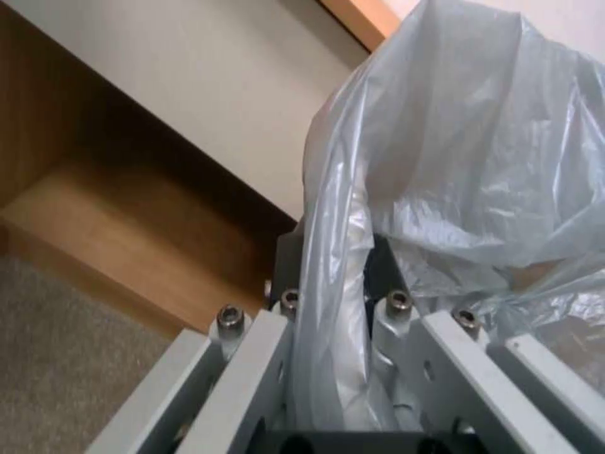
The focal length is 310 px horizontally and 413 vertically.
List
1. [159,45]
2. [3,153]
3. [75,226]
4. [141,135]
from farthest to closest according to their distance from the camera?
1. [141,135]
2. [75,226]
3. [3,153]
4. [159,45]

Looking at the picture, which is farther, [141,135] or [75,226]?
[141,135]

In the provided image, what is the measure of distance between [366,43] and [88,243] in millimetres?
395

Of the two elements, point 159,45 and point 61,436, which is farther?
point 61,436

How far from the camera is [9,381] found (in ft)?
1.128

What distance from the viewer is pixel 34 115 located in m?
0.354

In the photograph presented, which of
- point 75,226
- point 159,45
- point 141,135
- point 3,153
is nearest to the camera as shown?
point 159,45

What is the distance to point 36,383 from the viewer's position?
1.166ft

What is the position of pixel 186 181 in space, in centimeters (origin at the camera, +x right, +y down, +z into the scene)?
(-21.6, -6.1, 56.2)

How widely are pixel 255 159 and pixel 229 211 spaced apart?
0.987ft

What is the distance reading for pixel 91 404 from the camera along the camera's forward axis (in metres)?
0.374

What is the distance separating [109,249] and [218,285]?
6.12 inches

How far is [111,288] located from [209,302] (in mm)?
131

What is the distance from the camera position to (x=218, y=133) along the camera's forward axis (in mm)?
291

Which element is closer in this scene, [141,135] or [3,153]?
[3,153]

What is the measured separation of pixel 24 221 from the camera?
14.78 inches

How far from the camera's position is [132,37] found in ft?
0.839

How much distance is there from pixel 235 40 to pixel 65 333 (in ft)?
1.196

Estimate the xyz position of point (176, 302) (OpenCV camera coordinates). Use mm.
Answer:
(-181, 81, 432)

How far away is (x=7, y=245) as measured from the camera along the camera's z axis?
0.393m

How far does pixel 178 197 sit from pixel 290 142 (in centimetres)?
31.7

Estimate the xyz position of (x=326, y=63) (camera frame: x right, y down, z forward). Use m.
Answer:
(0.019, -0.101, 0.255)

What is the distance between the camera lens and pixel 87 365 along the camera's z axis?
1.284 feet
